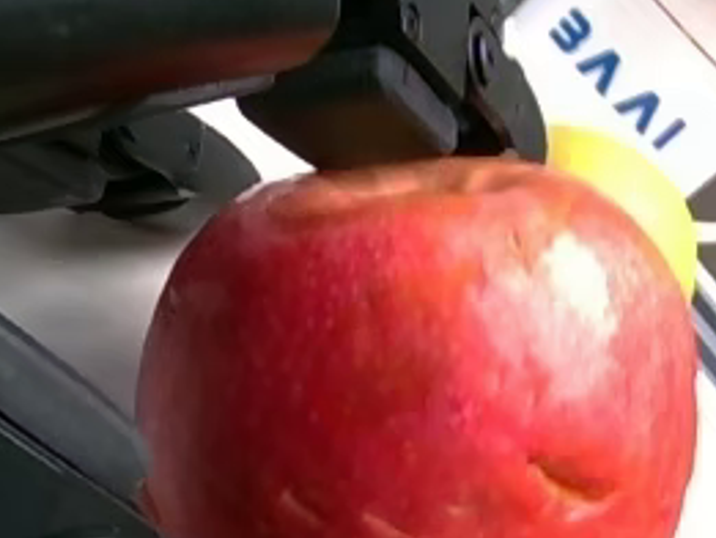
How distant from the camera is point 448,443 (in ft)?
0.37

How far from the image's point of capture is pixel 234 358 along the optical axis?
4.66 inches

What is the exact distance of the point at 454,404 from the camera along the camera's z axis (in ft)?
0.37

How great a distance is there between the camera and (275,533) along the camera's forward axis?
0.12 meters

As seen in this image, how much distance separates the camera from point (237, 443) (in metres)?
0.12

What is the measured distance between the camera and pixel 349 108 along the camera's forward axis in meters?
0.13

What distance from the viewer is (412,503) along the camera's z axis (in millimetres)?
114

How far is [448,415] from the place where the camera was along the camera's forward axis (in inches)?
4.44
